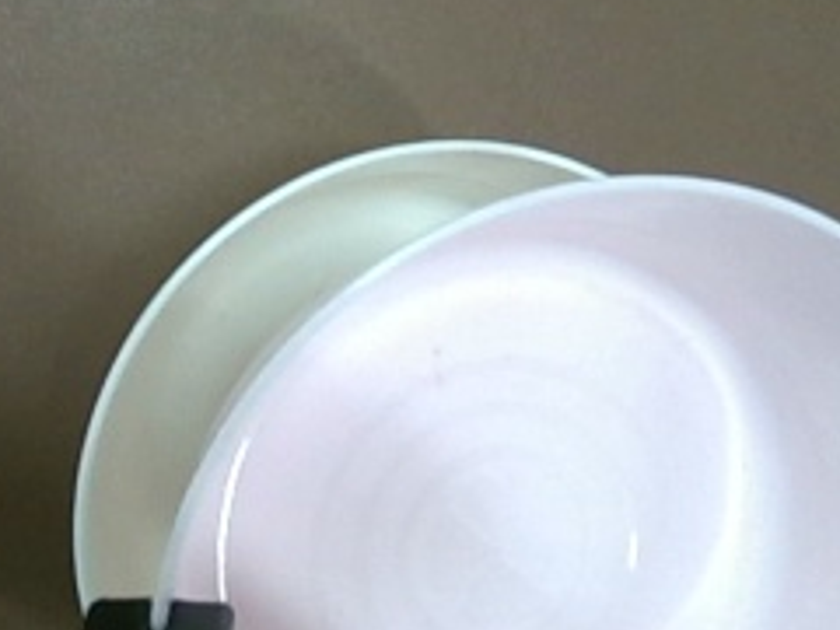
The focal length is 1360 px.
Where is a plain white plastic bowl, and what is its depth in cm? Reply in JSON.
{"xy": [285, 274], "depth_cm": 23.9}
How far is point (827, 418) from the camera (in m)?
0.191
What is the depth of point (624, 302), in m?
0.197
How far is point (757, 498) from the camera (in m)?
0.202
